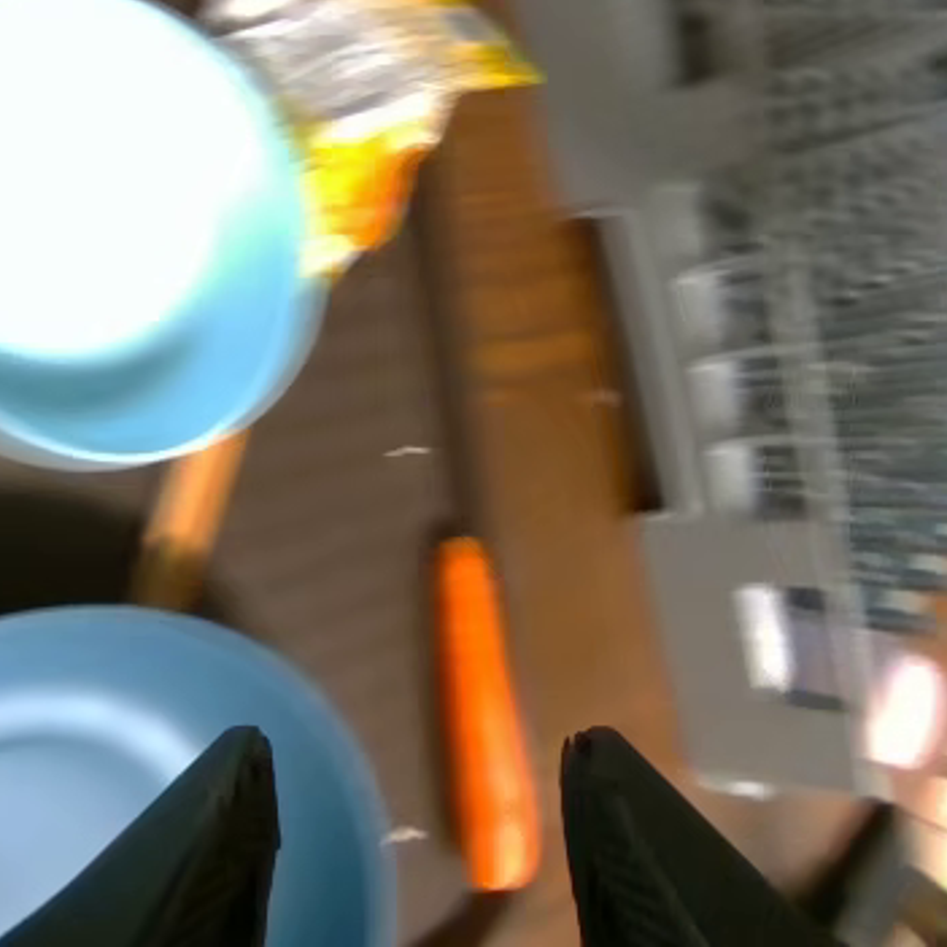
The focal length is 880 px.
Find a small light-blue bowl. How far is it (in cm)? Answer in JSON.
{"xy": [55, 192], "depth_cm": 25.3}
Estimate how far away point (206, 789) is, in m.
0.077
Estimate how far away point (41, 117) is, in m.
0.241
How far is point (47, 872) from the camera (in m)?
0.251
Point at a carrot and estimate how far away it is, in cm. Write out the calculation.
Location: (481, 713)
Endpoints: (452, 541), (510, 889)
Span in pixels = √((510 − 452)² + (889 − 541)²) = 353 px
True span ≈ 13.9 cm
Depth = focal length × true span / span in pixels = 880 × 13.9 / 353 = 34.7 cm
